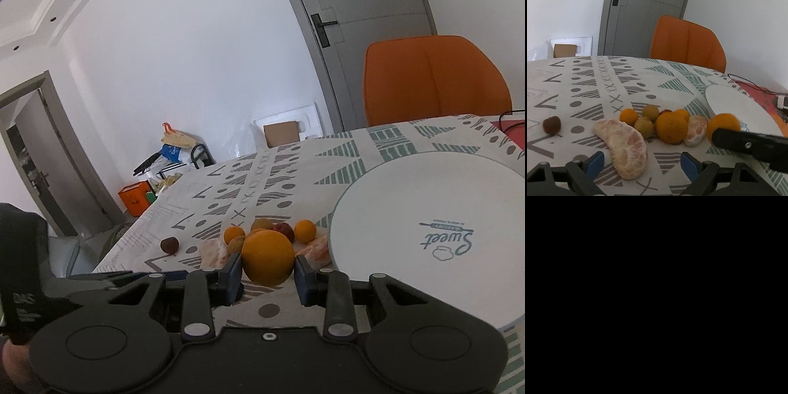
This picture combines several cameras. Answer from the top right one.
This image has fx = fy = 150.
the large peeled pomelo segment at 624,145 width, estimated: 4.1cm
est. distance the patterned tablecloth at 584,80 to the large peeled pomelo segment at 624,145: 17.5cm
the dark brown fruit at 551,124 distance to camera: 15.7cm
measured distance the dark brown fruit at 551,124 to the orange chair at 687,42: 74.8cm
